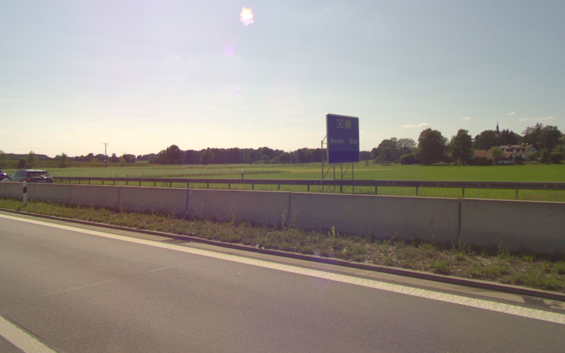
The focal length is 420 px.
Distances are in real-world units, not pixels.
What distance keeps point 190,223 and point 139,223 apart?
5.12ft

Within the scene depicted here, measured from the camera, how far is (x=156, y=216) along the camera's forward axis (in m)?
11.7

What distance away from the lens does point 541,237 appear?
6447mm

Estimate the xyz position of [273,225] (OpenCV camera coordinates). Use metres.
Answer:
(-0.20, 1.03, 9.25)

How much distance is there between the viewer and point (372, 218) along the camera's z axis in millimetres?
8058

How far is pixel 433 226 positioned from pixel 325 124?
16.1m

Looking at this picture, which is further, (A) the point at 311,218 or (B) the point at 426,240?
(A) the point at 311,218

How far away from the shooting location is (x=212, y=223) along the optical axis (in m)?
10.4

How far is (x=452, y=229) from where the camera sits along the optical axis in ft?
23.6

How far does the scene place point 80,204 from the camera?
48.6ft

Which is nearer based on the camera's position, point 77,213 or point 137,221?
point 137,221

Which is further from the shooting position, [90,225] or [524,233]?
[90,225]

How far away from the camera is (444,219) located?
288 inches

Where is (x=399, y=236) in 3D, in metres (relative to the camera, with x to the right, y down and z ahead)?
(2.04, 1.01, 7.56)

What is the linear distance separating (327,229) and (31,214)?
11503 mm

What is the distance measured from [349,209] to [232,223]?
2919 mm

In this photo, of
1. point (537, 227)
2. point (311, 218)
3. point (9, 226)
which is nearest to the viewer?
point (537, 227)

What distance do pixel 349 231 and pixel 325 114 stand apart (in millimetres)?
15515

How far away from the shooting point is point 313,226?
876cm

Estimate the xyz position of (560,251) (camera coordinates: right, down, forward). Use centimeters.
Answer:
(387, 102, 621)

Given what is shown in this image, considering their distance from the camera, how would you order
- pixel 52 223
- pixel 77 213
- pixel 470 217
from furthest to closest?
pixel 77 213, pixel 52 223, pixel 470 217

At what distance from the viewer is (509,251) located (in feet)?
21.1

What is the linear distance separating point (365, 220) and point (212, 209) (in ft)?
13.9
